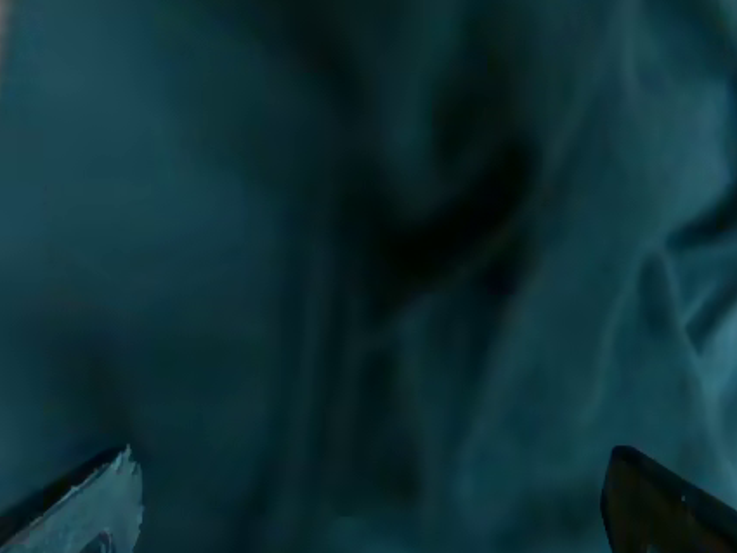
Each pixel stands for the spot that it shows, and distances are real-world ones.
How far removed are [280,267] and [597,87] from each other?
0.093 m

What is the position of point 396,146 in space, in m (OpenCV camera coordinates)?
(0.006, -0.027, 0.119)

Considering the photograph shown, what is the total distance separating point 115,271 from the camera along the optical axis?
0.100 metres

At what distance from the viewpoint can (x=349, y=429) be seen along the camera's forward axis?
0.132m

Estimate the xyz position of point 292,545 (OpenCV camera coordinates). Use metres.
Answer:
(-0.018, 0.063, 0.133)

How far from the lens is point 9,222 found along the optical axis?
0.299ft

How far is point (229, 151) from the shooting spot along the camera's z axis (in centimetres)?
10.4

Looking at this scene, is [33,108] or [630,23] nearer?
[33,108]

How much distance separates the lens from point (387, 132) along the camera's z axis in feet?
0.385

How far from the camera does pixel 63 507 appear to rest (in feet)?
0.240

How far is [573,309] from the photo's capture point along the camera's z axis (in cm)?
15.6

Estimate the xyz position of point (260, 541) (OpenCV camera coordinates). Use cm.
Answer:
(-2.4, 6.0, 12.8)

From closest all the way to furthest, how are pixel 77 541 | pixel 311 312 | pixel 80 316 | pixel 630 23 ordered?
pixel 77 541 → pixel 80 316 → pixel 311 312 → pixel 630 23

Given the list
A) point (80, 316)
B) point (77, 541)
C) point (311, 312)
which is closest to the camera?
point (77, 541)

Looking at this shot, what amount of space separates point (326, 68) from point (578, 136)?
0.070 meters

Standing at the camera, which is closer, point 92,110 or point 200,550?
point 92,110

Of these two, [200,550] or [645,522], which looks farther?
[200,550]

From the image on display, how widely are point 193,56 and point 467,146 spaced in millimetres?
61

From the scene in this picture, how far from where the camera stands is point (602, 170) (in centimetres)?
14.8

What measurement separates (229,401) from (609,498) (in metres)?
0.074

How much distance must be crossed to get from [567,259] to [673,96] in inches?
2.18

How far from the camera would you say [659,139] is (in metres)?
0.156
